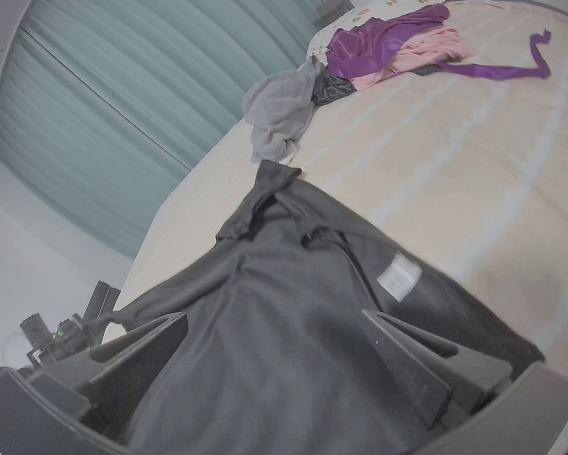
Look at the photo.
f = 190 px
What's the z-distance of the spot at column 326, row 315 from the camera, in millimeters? 143 millimeters.
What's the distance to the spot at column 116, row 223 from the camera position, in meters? 1.691 meters.
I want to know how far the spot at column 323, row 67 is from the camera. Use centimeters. 35.7 centimeters.
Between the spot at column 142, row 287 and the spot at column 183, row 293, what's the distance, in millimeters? 395 millimeters.
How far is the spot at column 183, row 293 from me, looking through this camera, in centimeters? 28.3 centimeters.
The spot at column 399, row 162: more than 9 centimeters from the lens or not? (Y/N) Y.
